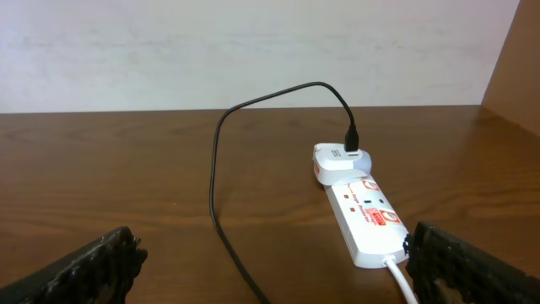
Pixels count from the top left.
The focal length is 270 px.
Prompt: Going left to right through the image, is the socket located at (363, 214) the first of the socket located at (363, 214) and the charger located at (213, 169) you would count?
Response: no

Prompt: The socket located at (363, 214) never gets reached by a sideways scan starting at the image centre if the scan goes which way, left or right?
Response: left

